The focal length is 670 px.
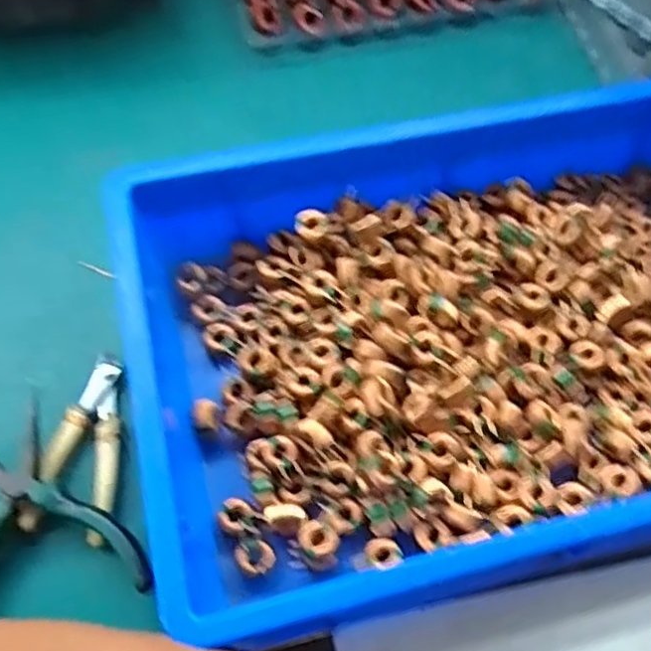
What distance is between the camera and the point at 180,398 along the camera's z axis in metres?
0.422

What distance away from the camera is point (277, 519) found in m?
0.379

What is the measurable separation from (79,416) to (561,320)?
1.026ft

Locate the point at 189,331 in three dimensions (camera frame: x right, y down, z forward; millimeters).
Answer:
(-87, 7, 454)

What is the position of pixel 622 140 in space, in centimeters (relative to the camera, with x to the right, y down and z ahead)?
(21.4, -12.9, 48.3)

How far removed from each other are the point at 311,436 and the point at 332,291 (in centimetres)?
10.1

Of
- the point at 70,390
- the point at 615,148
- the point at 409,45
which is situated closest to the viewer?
the point at 70,390

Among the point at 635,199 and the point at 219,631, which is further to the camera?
the point at 635,199

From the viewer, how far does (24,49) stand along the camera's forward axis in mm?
659

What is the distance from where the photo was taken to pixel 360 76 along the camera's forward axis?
64.5cm

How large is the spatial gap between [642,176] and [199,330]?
0.347 m

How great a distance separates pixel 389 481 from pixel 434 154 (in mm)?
223

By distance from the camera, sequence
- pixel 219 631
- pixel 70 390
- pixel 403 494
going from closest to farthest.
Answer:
pixel 219 631 → pixel 403 494 → pixel 70 390

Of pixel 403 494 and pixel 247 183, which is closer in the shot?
pixel 403 494

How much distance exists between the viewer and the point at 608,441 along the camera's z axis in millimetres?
389

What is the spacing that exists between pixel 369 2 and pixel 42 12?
267 millimetres

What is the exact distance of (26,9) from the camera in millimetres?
616

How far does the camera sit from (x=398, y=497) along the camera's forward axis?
0.376 m

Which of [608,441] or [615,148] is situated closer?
[608,441]

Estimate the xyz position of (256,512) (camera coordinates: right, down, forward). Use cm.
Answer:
(-3.9, 11.0, 38.3)

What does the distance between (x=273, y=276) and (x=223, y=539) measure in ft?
0.581

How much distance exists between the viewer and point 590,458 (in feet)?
1.281

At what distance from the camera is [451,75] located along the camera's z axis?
0.652 m
